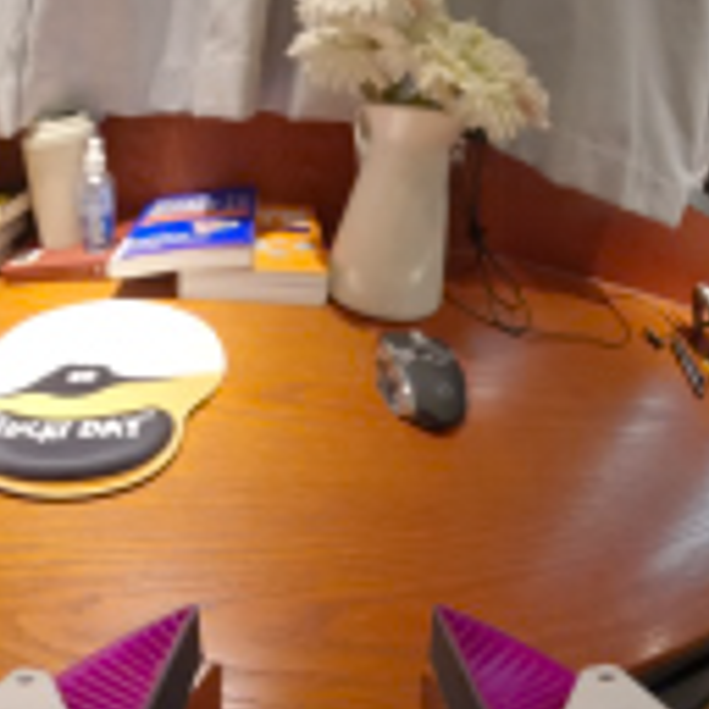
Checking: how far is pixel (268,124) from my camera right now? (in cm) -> 68.4
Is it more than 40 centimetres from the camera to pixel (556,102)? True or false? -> true
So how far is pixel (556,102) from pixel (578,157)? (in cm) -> 10.1
